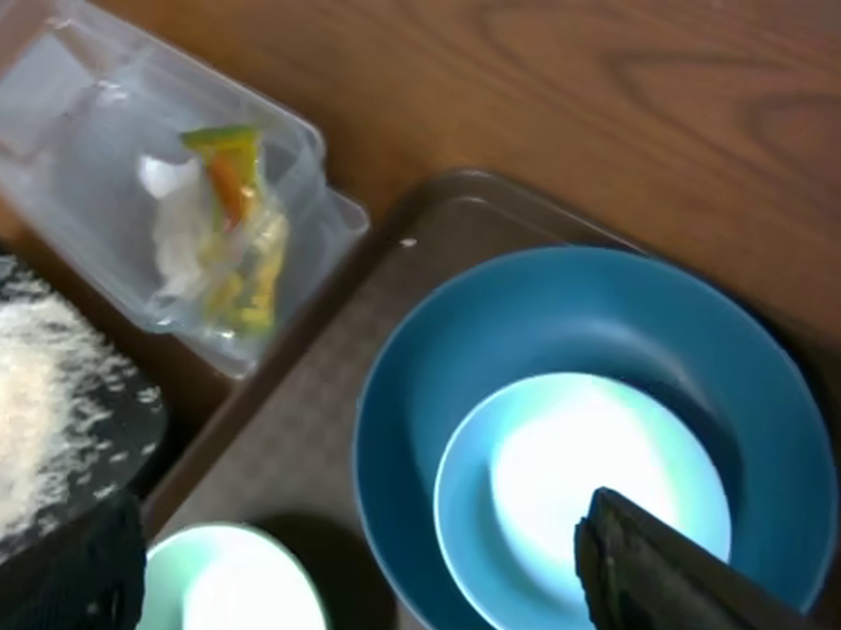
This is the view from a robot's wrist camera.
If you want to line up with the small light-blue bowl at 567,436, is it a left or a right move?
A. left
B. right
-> B
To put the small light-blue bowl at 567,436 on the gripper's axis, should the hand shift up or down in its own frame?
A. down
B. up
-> A
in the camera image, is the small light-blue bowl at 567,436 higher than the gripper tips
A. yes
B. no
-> A
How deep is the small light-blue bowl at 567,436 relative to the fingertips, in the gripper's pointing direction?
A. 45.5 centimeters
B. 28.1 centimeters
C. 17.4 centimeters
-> C
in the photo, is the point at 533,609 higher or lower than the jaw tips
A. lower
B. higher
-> A
